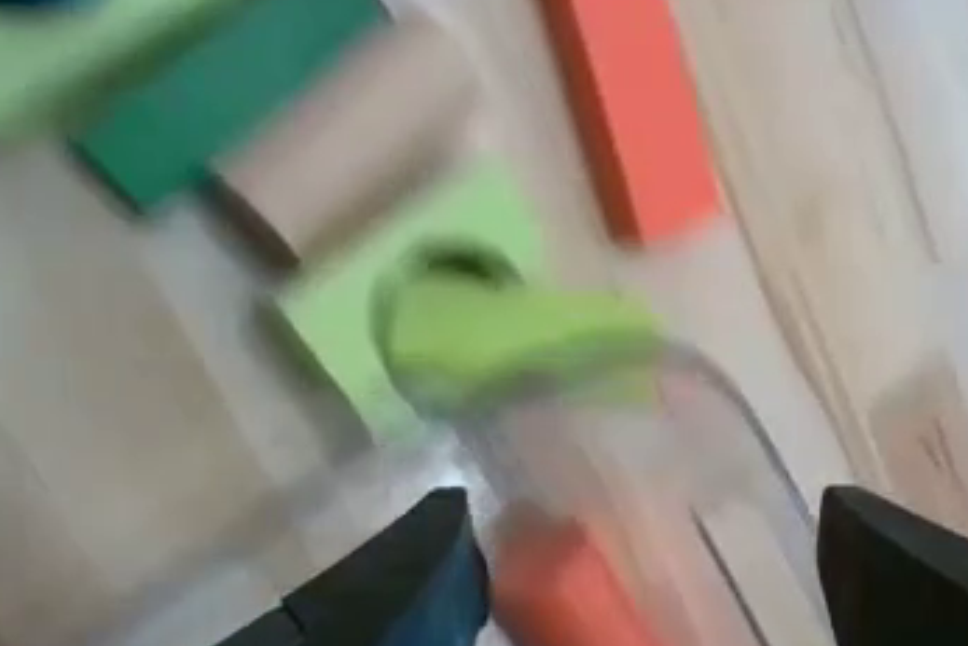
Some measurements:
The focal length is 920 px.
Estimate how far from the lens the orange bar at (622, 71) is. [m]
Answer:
Around 0.242m.
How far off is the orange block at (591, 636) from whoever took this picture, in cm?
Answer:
Around 23.3cm.
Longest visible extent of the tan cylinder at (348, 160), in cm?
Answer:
Around 6.3cm.
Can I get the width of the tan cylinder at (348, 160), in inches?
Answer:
Around 1.1in.
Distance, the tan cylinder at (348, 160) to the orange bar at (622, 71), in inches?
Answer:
Around 3.3in.
